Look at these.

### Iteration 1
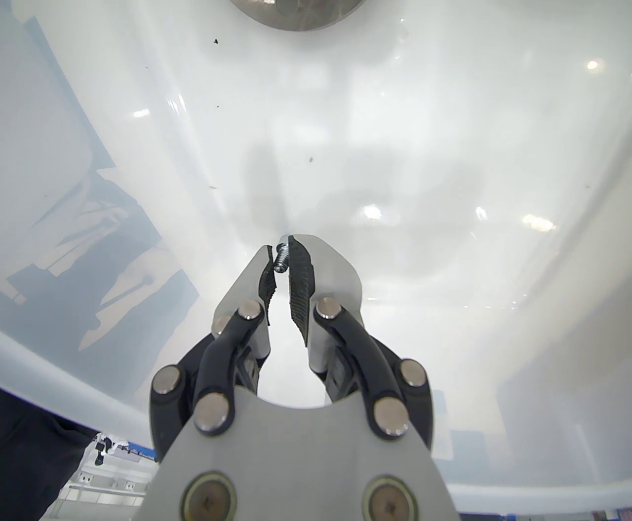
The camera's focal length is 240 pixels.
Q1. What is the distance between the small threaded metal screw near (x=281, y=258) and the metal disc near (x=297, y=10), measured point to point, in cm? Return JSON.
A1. {"value_cm": 9.8}

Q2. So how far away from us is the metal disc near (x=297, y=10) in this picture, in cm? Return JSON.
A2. {"value_cm": 6.4}

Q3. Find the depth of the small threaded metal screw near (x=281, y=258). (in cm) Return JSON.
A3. {"value_cm": 12.8}

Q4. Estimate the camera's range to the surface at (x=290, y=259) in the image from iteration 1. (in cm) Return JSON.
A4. {"value_cm": 12.6}


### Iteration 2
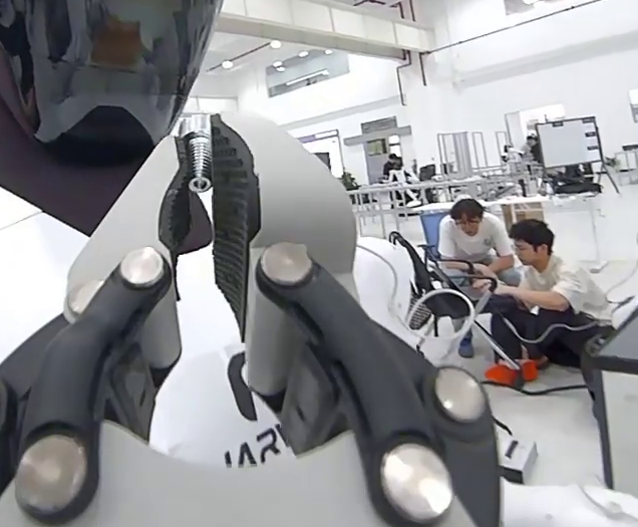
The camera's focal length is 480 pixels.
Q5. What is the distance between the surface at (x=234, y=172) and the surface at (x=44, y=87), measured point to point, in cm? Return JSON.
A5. {"value_cm": 20.9}

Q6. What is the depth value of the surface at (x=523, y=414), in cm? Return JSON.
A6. {"value_cm": 243.8}


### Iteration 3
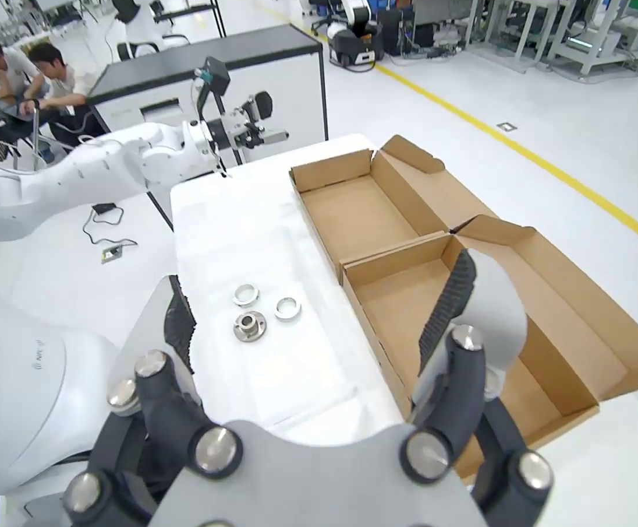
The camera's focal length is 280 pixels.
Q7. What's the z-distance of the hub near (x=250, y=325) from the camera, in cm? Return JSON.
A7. {"value_cm": 46.7}

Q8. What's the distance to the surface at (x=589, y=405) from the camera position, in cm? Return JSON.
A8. {"value_cm": 32.2}

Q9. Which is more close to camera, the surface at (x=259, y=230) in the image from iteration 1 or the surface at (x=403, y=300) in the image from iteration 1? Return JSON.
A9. {"value": "surface at (x=259, y=230) in the image from iteration 1"}

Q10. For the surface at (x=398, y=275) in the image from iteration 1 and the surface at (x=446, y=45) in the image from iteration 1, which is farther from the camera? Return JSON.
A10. {"value": "surface at (x=398, y=275) in the image from iteration 1"}

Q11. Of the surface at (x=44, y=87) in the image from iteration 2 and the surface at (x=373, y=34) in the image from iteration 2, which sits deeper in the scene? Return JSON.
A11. {"value": "surface at (x=373, y=34) in the image from iteration 2"}

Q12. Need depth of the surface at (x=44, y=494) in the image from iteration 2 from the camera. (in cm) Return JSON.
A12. {"value_cm": 5.7}

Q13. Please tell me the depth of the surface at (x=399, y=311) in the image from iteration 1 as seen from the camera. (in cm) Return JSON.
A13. {"value_cm": 16.5}

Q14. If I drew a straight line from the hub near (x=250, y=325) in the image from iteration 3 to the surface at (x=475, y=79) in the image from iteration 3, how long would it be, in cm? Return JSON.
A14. {"value_cm": 356.7}

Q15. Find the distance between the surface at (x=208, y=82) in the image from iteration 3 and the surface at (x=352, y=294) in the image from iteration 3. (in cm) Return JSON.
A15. {"value_cm": 42.6}

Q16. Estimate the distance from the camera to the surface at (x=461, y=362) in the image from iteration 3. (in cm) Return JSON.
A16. {"value_cm": 7.3}

